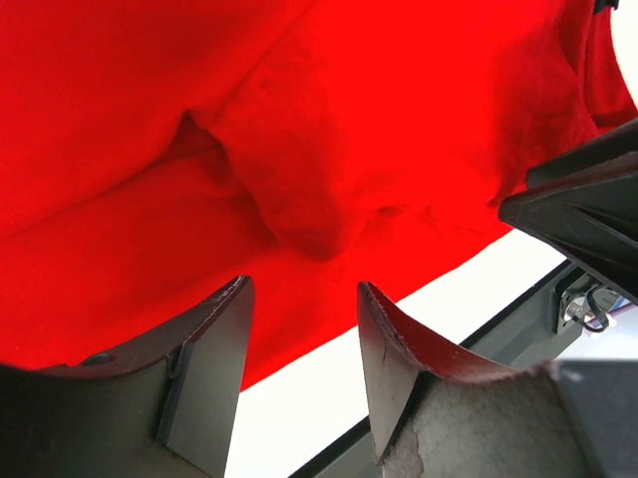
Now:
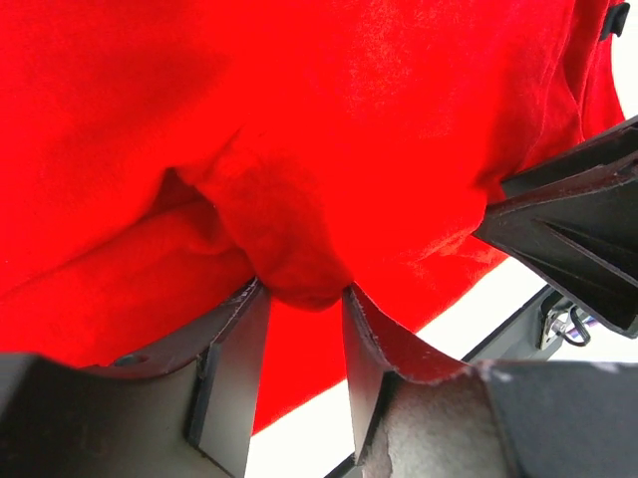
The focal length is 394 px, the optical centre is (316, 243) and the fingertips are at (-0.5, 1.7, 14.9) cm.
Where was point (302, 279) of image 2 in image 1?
[310, 233]
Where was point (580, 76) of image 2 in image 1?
[577, 47]
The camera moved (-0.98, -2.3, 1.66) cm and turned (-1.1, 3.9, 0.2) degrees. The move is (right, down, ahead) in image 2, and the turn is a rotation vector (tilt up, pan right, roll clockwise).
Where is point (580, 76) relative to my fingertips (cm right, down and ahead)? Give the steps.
In image 1: (577, 47)
Lens distortion: small
Without the rotation = (577, 47) rotated by (1.1, -3.9, -0.2) degrees = (542, 45)
Shift in x = 542 - 580 = -38 px
Pixels from centre = 542 - 316 = 226 px
Depth = (focal length × move right - pixels from centre × move ahead) / shift = (394 × (-0.98) - 226 × 1.66) / (-38) = (-386.12 - 375.16) / (-38) = -761.28 / (-38) = 20.0 cm
Right of the camera ≈ 13.6 cm
Down from the camera ≈ -8.7 cm
Offset = (right, down, depth) - fingertips = (13.6, -8.7, 20.0) - (-0.5, 1.7, 14.9) = (14.1, -10.4, 5.1) cm
Between the fingers? no
